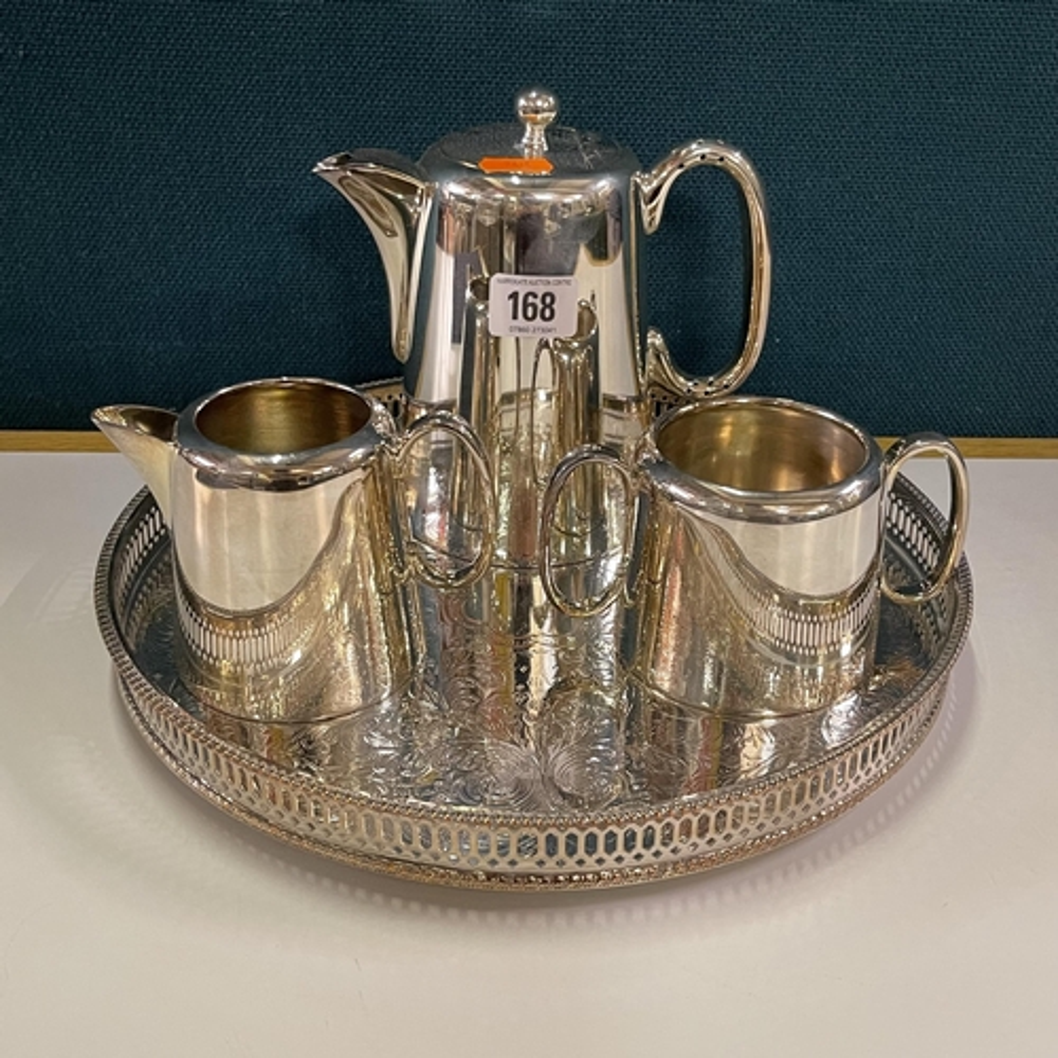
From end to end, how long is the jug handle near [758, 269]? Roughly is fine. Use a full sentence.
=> The length of the jug handle near [758, 269] is about 11 centimetres.
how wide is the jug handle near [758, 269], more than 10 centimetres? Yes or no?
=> No.
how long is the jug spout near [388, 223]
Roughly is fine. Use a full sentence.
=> The physical length of the jug spout near [388, 223] comes to roughly 8 centimetres.
